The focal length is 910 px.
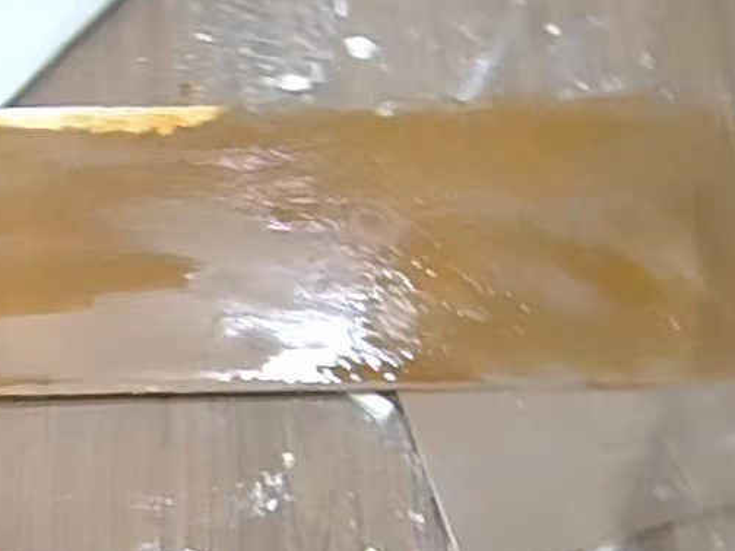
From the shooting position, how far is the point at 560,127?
729 millimetres

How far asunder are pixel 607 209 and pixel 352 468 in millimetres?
270

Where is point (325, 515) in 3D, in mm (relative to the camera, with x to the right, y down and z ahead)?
(-32, 172, 663)

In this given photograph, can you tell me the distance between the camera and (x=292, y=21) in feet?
2.43

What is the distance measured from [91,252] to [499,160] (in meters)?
0.31

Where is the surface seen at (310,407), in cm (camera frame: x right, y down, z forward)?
(-4.3, 9.6, 67.3)

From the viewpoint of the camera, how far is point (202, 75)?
72.1 centimetres

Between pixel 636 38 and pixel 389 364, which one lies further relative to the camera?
pixel 636 38

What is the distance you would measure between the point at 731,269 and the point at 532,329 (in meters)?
0.16

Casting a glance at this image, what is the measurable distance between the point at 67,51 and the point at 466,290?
0.36 meters

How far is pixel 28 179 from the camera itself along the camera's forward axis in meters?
0.66

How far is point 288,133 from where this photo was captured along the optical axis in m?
0.70

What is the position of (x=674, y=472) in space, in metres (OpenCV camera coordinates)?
(0.209, 0.137, 0.684)

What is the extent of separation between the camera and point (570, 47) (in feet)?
2.50

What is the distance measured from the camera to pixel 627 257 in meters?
0.71

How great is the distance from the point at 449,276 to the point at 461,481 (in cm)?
14.6

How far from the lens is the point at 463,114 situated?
712 mm

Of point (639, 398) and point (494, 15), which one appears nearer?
point (639, 398)

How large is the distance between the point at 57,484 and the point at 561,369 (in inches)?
14.62

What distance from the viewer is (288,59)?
73.2cm
